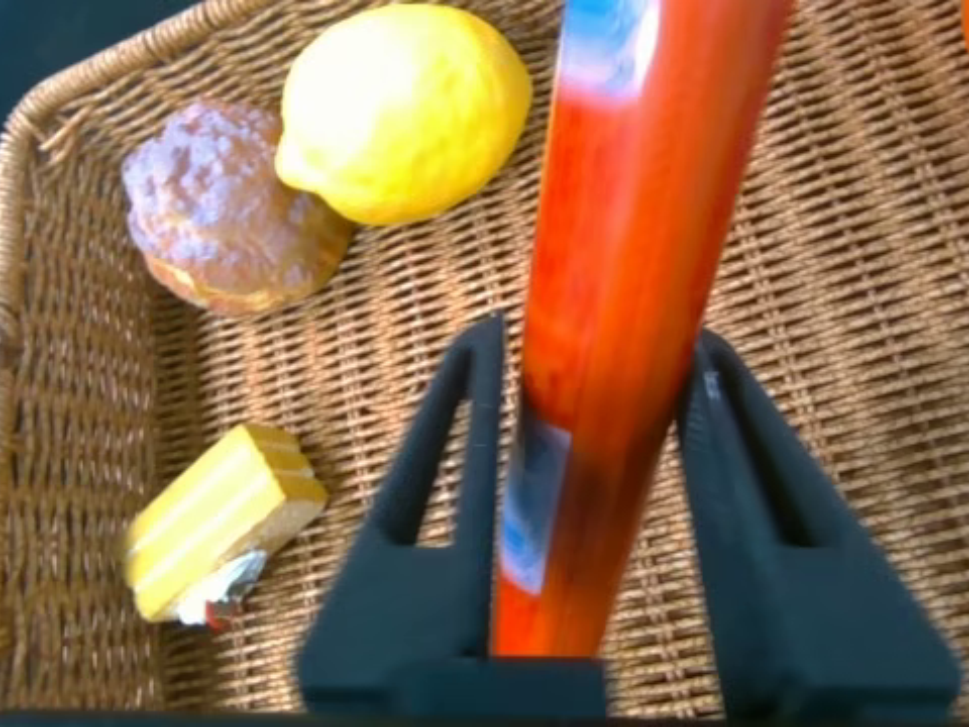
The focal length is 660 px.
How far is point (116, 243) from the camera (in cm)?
26.4
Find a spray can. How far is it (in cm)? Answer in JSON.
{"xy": [665, 73], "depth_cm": 7.9}
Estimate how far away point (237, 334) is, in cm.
26.3
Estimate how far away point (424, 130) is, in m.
0.201
